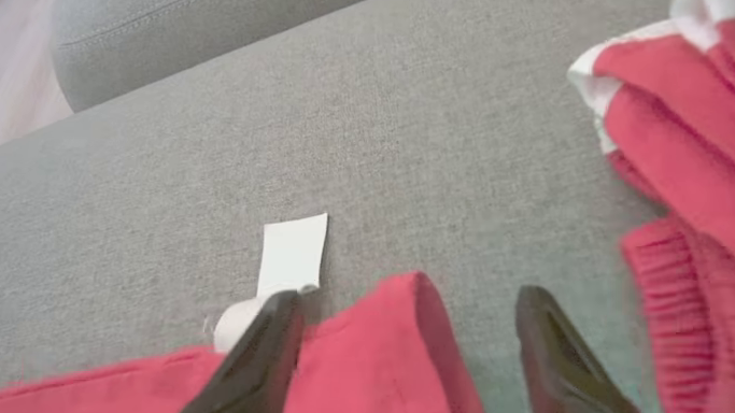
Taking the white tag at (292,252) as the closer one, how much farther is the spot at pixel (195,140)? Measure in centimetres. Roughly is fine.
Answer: 7
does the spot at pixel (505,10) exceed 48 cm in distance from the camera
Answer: no
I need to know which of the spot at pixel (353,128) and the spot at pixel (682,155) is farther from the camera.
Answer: spot at pixel (353,128)
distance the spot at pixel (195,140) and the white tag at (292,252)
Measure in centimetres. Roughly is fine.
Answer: 10
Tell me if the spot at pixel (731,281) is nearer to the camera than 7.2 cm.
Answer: no
